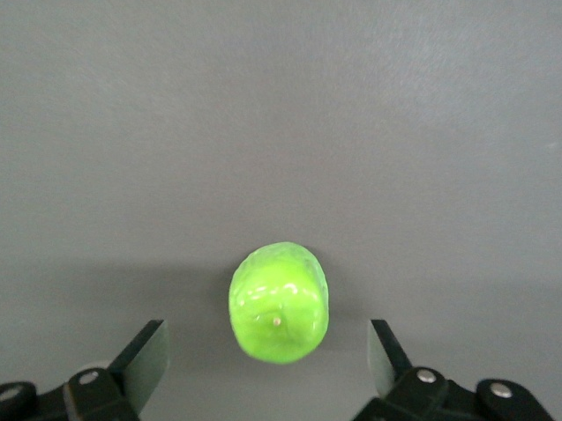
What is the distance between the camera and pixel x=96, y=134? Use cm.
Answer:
26.9
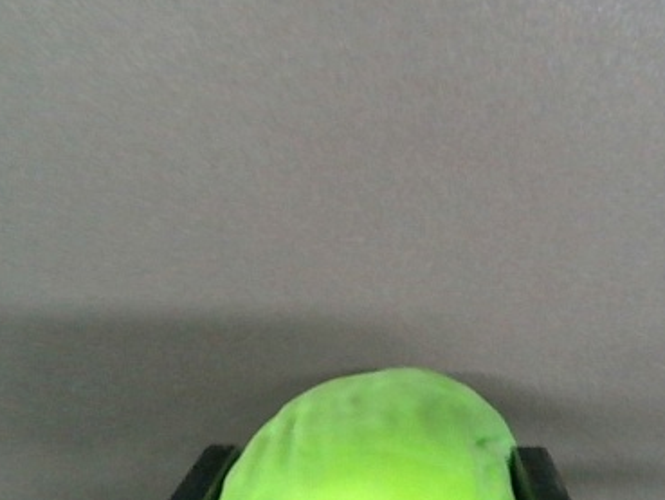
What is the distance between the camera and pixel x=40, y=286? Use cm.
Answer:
18.6
